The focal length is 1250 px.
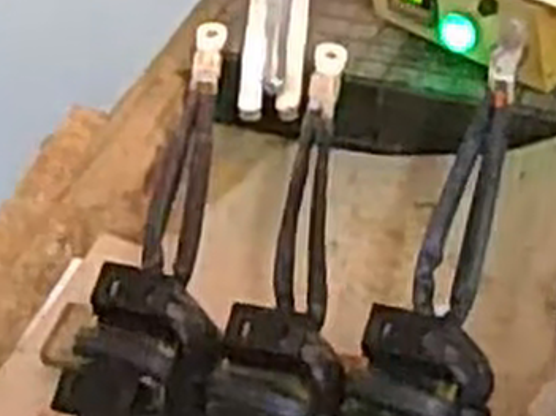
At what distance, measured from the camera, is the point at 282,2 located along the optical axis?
3.519 feet

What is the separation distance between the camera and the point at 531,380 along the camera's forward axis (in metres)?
0.798

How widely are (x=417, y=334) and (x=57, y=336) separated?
0.295 metres

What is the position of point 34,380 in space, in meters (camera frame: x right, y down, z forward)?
(-0.169, 0.121, 0.883)

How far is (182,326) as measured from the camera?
31.24 inches

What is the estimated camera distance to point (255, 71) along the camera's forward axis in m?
0.995

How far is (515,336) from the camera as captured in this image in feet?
2.770

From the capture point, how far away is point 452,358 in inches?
28.78

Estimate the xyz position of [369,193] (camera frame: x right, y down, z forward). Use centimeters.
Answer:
(7.2, -1.1, 97.8)

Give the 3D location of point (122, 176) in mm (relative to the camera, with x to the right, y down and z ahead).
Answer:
(-124, -25, 1030)

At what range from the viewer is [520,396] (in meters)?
0.793

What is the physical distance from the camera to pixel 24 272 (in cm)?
95.1

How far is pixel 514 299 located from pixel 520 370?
0.228 ft

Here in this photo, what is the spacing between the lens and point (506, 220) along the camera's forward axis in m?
0.910
